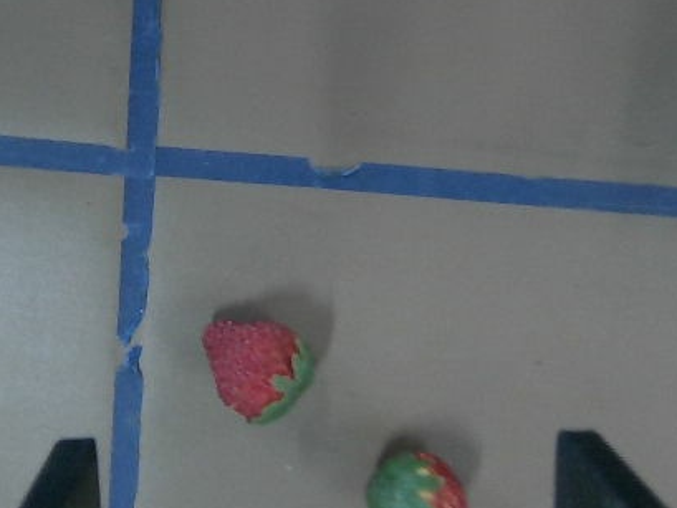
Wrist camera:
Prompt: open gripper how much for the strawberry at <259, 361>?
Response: Probably around 1.2 in.

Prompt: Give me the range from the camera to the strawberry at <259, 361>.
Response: 9.2 in from the camera.

